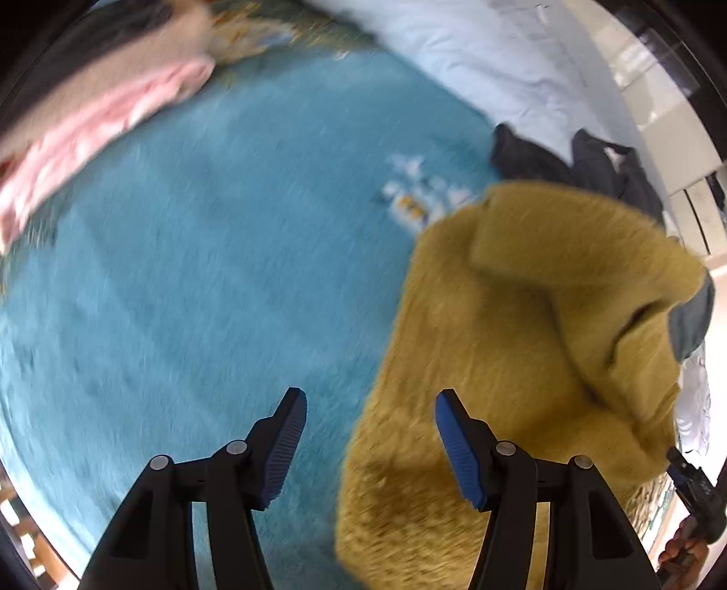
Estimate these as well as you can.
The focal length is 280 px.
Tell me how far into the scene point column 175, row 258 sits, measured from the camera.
About 5.8 inches from the camera.

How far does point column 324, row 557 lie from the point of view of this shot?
The depth is 5.0 inches.

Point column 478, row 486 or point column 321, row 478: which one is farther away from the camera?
Point column 321, row 478 is the farther one.

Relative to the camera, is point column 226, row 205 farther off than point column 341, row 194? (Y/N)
N

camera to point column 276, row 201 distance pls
6.9 inches.

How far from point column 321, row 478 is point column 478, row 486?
Estimated: 4.2 inches.

